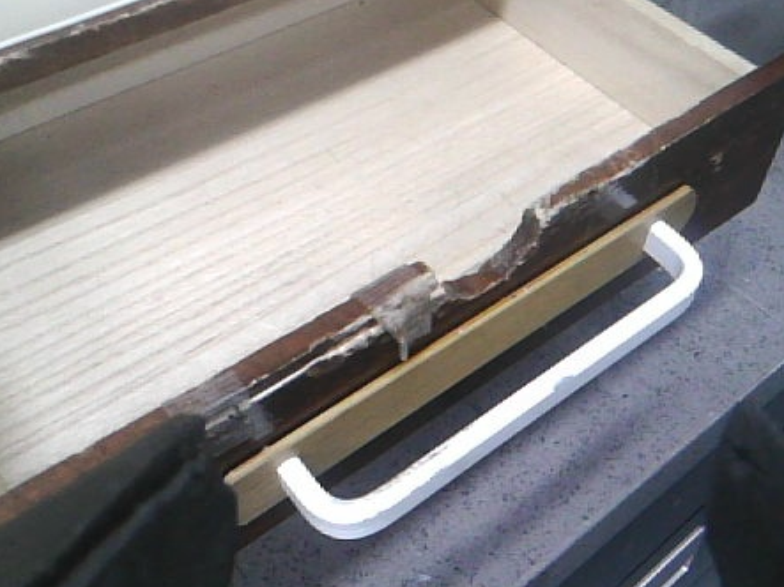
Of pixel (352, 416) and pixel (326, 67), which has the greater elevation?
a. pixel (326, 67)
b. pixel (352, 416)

b

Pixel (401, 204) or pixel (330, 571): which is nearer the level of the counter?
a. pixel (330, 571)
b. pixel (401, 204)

a

